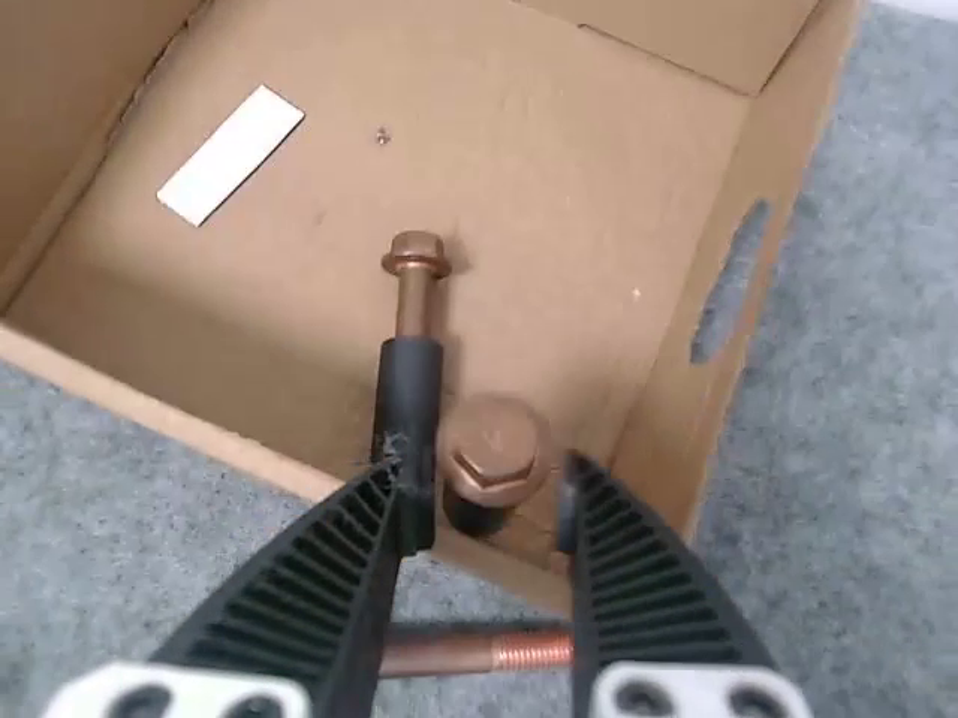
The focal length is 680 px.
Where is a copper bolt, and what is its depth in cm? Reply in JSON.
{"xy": [416, 261], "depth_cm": 19.6}
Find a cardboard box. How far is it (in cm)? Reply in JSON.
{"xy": [587, 172], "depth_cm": 22.5}
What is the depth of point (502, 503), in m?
0.109
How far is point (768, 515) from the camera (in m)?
0.200
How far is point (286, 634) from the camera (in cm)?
8.4
